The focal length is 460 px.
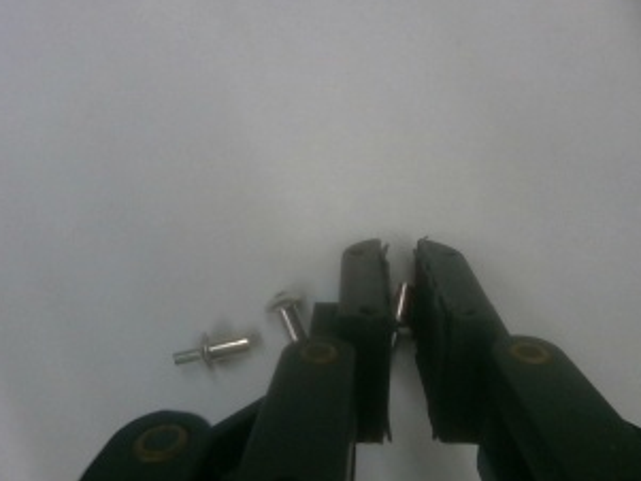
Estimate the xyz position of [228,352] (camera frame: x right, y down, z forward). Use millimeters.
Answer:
(-22, 27, 112)

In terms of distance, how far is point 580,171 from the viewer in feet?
0.364

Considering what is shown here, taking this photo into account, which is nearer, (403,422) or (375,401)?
(375,401)

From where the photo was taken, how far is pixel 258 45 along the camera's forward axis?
0.398 feet

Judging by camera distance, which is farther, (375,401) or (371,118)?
(371,118)

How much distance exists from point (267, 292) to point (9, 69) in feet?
0.294

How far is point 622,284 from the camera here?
0.353 feet

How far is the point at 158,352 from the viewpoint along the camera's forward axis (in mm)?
116

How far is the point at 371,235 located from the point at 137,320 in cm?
6.1

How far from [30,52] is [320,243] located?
0.091 m

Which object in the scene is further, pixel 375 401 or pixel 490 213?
pixel 490 213

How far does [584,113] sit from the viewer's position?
0.368 ft

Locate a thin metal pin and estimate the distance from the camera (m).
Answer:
[401, 301], 0.093 m

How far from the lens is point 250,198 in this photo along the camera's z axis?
11.8 centimetres

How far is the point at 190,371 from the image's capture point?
11.5 centimetres

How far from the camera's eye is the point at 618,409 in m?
0.105

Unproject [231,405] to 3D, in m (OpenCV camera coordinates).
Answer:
(-0.021, 0.040, 0.112)

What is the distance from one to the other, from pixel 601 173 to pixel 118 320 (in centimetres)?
12.5
